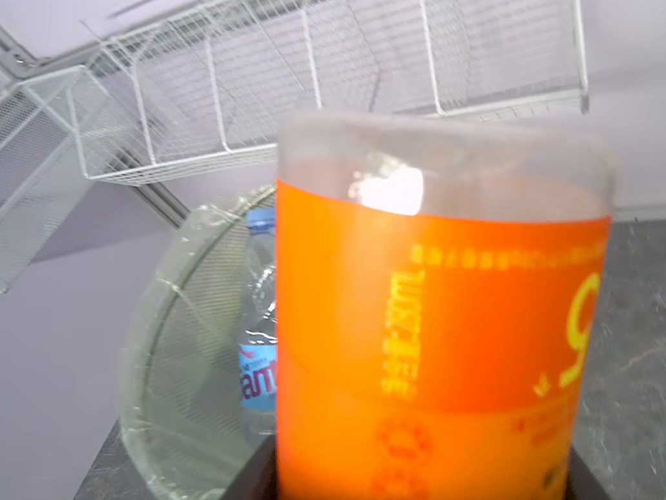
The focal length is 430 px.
Depth estimate for the surface at column 533, row 424, please. Measure in inches.
Around 2.4in

Let me check the distance from the surface at column 556, row 67 to the surface at column 85, row 321. Measure in inches.
Around 30.8in

Say the depth of the surface at column 492, row 12. Measure in inches.
Around 15.8in

Give the depth of the surface at column 556, row 67 relative to the camera. Measure in inches.
Around 16.7in

In terms of depth, which comes first from the camera: the surface at column 151, row 462 or the surface at column 52, row 439?
The surface at column 151, row 462

Depth of the surface at column 165, row 204 from the viewer? Measure in inches.
Around 35.3in

Camera-to-surface at column 85, row 321 range? Measure in inches.
Around 31.1in

Measure the straight-line distance from the surface at column 533, row 424 to the surface at column 165, row 204. Measure in inches.
Around 35.8in

